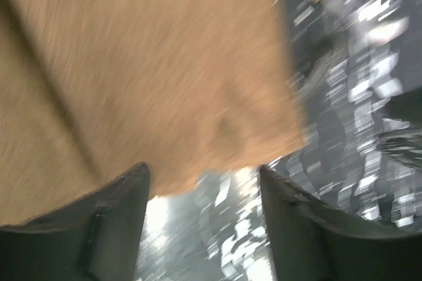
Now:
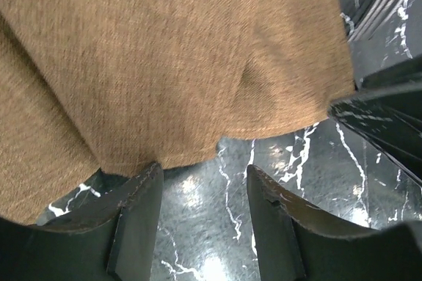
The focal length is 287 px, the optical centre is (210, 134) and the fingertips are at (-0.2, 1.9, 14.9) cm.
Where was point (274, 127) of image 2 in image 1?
[245, 160]
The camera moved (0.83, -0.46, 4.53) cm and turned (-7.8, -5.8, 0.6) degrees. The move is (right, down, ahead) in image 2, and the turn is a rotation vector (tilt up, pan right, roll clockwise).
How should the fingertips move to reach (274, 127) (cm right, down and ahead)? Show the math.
Same point in image 1: (245, 160)
Lens distortion: small
Corrected for the turn = (245, 160) rotated by (7.8, 5.8, -0.6) degrees = (275, 120)
Shift in y = 120 - 127 = -7 px, too small to triangulate
Estimated depth ~ 17.3 cm
Right of the camera = (x - centre x) * depth / focal length = (274 - 210) * 17.3 / 287 = 3.9 cm
Down from the camera = (y - centre y) * depth / focal length = (127 - 134) * 17.3 / 287 = -0.4 cm
Offset = (right, down, depth) - fingertips = (3.9, -0.4, 17.3) - (-0.2, 1.9, 14.9) = (4.1, -2.3, 2.4) cm
Between the fingers? no
